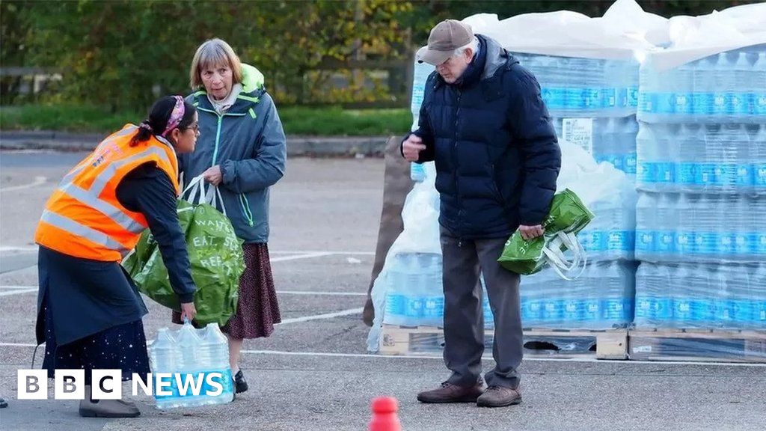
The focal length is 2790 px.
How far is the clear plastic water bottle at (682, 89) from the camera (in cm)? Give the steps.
Edges: (681, 69), (681, 115)
Real size ≈ 25.2 cm
Size in the image = 115 - 69 = 46 px
Depth = focal length · real size / size in the image = 2790 · 25.2 / 46 = 1528.4 cm
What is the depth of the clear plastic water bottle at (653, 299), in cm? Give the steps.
Edges: (655, 263), (653, 327)
Real size ≈ 35.4 cm
Size in the image = √((655 - 653)² + (327 - 263)²) = 64 px
Depth = focal length · real size / size in the image = 2790 · 35.4 / 64 = 1543.2 cm
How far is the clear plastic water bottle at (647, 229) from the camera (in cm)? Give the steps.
Edges: (646, 192), (645, 259)
Real size ≈ 37.1 cm
Size in the image = √((646 - 645)² + (259 - 192)²) = 67 px
Depth = focal length · real size / size in the image = 2790 · 37.1 / 67 = 1544.9 cm
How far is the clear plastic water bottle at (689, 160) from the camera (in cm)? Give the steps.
Edges: (689, 123), (689, 188)
Real size ≈ 35.7 cm
Size in the image = 188 - 123 = 65 px
Depth = focal length · real size / size in the image = 2790 · 35.7 / 65 = 1532.4 cm
